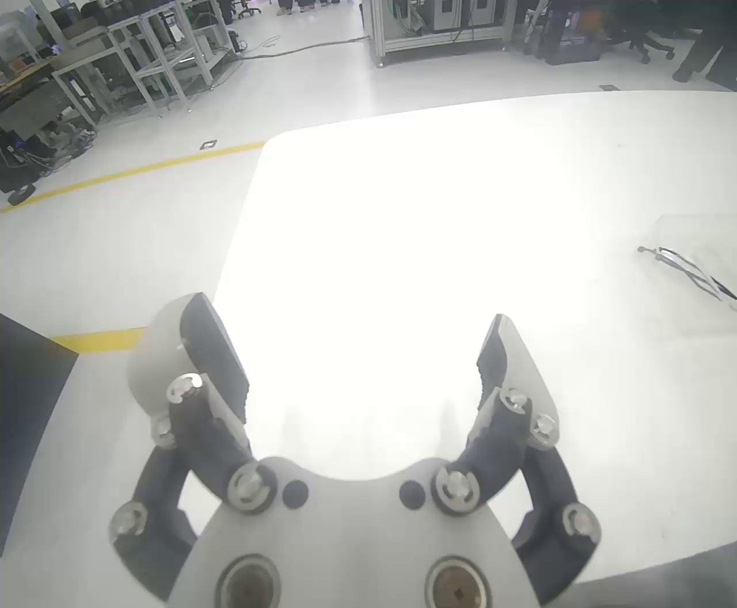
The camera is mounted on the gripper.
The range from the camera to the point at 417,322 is 9.4 in.
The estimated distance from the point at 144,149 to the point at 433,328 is 123.0 in.
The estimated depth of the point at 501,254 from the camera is 10.6 in.
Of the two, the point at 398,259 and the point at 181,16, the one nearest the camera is the point at 398,259.
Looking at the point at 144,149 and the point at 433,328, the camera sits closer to the point at 433,328.
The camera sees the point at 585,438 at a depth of 6.8 in.
